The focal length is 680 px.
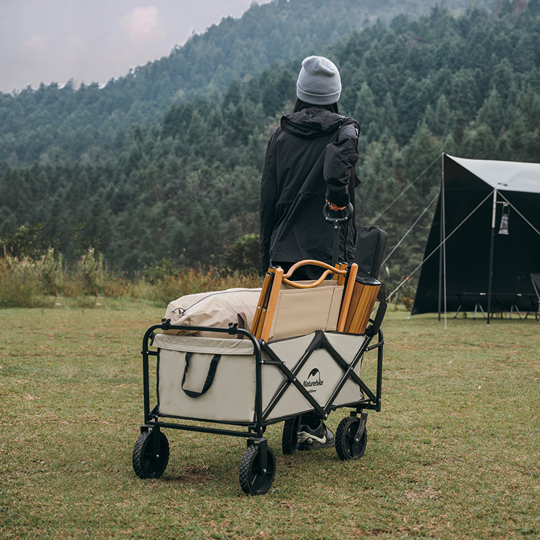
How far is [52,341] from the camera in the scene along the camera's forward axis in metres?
6.51

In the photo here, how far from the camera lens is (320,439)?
300 centimetres

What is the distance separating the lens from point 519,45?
7562 centimetres

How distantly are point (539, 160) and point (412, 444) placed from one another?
5089 centimetres

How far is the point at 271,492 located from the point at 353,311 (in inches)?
33.6

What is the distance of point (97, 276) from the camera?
39.2 feet

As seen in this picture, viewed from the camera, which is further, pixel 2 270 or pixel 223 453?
pixel 2 270

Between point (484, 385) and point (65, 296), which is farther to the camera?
point (65, 296)

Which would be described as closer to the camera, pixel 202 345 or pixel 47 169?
pixel 202 345

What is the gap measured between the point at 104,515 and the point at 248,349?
718 mm

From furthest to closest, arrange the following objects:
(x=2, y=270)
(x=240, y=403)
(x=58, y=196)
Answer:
1. (x=58, y=196)
2. (x=2, y=270)
3. (x=240, y=403)

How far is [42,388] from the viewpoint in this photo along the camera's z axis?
14.1 feet

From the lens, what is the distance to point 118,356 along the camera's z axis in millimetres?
5820

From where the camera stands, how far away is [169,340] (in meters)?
2.58

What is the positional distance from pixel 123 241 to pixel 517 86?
139 feet

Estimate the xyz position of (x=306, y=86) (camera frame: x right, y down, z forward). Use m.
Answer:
(0.16, -0.82, 3.06)

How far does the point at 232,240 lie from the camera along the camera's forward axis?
59000mm

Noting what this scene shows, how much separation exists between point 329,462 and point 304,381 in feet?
1.54

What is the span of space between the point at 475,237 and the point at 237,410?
28.9 ft

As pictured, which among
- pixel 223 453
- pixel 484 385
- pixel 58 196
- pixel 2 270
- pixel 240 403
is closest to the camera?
pixel 240 403

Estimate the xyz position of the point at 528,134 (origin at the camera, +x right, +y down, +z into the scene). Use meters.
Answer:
(19.32, -10.10, 50.84)

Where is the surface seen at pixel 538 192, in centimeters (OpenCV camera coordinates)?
(368, -106, 934)

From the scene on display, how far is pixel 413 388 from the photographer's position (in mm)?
4586
